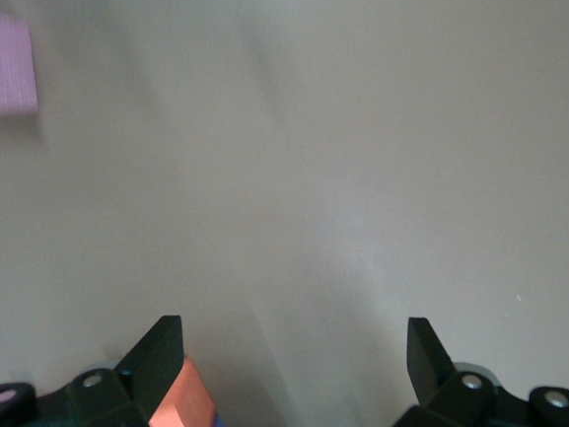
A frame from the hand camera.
| the end pink block horizontal side vs hand | Left. |
| the end pink block distance along gripper axis | 4.9 inches. |
| up/down move to align with the end pink block (tool frame) | Up 4.9 inches. |
